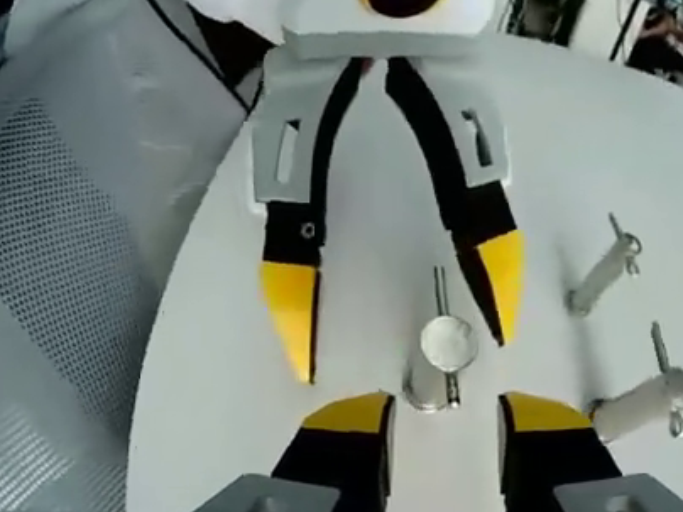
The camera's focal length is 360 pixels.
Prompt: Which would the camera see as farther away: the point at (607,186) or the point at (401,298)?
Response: The point at (607,186).

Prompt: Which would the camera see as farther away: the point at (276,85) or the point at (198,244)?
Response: The point at (198,244).

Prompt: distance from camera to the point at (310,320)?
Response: Around 13.6 cm.

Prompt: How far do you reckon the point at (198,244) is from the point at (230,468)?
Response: Around 14.5 cm.

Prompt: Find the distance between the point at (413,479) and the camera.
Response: Around 14.1 cm.

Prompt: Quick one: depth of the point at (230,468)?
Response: Around 15.0 cm.

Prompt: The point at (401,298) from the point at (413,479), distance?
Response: Around 9.9 cm.

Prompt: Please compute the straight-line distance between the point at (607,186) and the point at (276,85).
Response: Around 27.2 cm.

